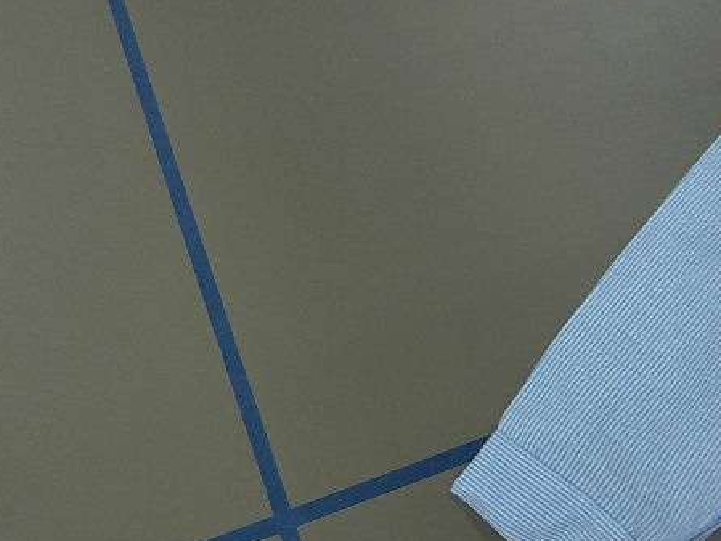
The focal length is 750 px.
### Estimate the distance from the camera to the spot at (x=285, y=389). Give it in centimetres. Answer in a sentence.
The camera's distance to the spot at (x=285, y=389) comes out to 42.8 centimetres.

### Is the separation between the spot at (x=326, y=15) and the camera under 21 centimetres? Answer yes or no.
no

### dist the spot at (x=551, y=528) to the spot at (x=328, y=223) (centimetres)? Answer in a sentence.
The 3D distance between the spot at (x=551, y=528) and the spot at (x=328, y=223) comes to 21.4 centimetres.

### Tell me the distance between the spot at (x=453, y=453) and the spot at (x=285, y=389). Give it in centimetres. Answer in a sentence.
The 3D distance between the spot at (x=453, y=453) and the spot at (x=285, y=389) comes to 10.2 centimetres.

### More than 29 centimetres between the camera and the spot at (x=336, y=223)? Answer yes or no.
yes

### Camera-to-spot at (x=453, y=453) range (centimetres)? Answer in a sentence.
Looking through the camera, the spot at (x=453, y=453) is about 41.7 centimetres away.

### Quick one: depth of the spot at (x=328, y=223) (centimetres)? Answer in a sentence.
The depth of the spot at (x=328, y=223) is 45.4 centimetres.

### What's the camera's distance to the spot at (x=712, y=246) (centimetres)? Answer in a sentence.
The spot at (x=712, y=246) has a depth from the camera of 43.9 centimetres.

